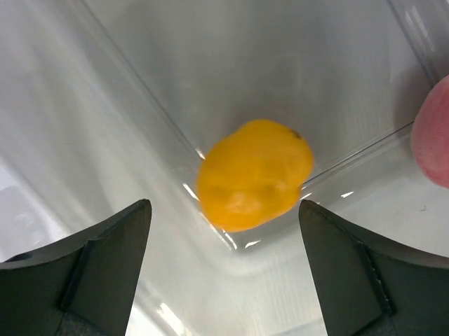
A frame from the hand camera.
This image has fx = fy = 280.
**Question:** As pictured, are the gripper fingers to the left or the right of the orange fruit at 253,173?
**Answer:** left

**Question:** Across the image, toward the red-pink fruit at 431,126, which way does the orange fruit at 253,173 need to go? Left or right?
**Answer:** right

**Question:** Would a 1.9 cm forward shift leave the gripper's fingertips beyond the orange fruit at 253,173? Yes or no?
**Answer:** no

**Question:** Would the fingertips go beyond being level with the red-pink fruit at 431,126 if the gripper moved 3 cm the way it points? Yes or no?
**Answer:** no

